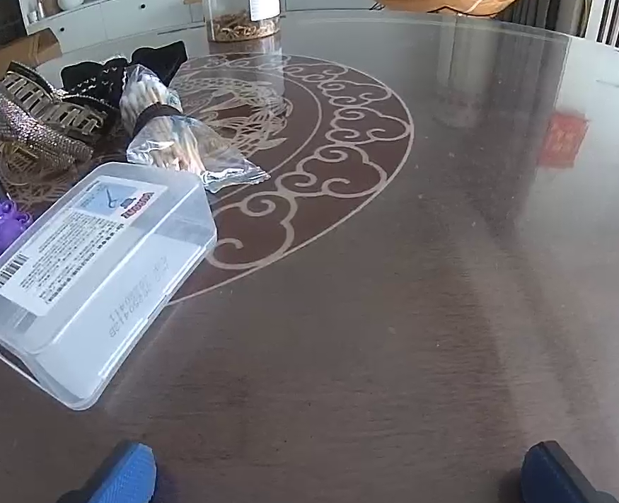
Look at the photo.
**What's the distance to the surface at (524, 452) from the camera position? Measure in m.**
0.104 m

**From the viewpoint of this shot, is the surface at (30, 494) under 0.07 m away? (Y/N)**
N

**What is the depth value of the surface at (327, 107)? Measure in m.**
0.273 m

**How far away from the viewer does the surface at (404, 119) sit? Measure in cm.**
25.8 cm

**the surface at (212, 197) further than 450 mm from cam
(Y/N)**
N

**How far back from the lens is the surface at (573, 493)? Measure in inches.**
2.7 in

